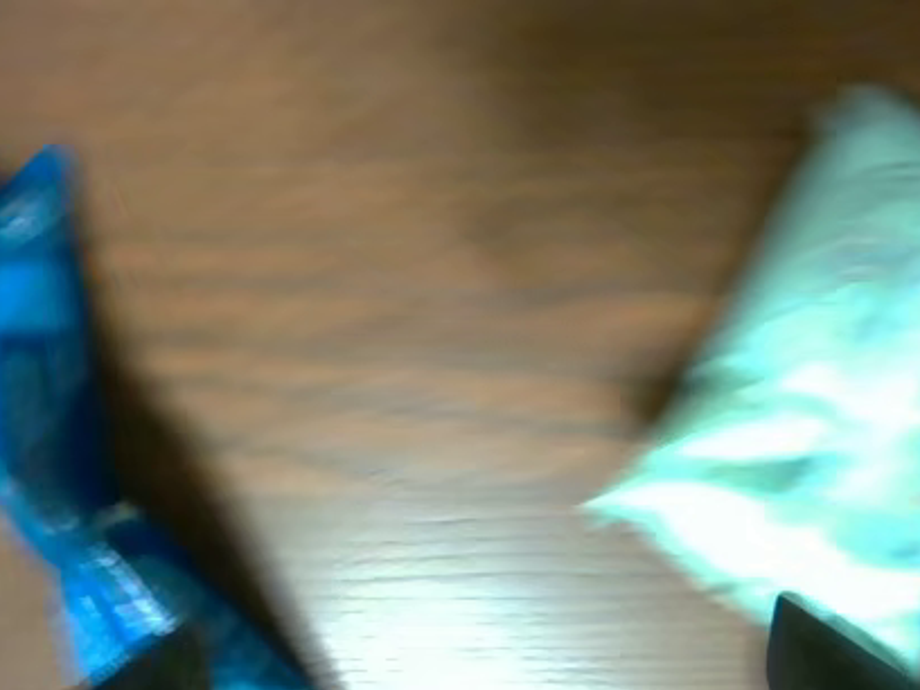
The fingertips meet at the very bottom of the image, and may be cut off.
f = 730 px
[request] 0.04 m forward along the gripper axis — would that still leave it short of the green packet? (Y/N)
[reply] Y
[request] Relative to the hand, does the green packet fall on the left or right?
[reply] right
